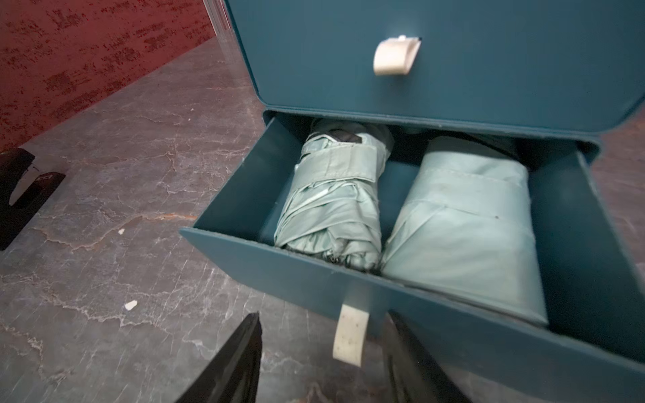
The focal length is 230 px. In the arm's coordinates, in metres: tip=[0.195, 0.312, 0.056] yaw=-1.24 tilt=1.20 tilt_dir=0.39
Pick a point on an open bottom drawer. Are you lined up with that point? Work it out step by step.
Open bottom drawer: at (241, 195)
Going straight down, the gripper lands at: (333, 350)
Gap right in the picture: about -0.057 m
Gap up in the picture: about 0.081 m
Picture right, in the arm's axes = (cos(yaw), sin(yaw)) = (cos(-1.24), sin(-1.24)) = (0.325, -0.946)
Picture up, in the arm's axes = (-sin(yaw), cos(yaw)) = (0.946, 0.325)
Move = gap right * picture right + gap up * picture up = -0.057 * (0.325, -0.946) + 0.081 * (0.946, 0.325) = (0.058, 0.080) m
Target = tip + move = (0.195, 0.312) + (0.058, 0.080) = (0.253, 0.392) m
Length of the move = sqrt(0.058^2 + 0.080^2) = 0.099 m
Lined up (within 0.02 m)? 0.099 >= 0.02, so no
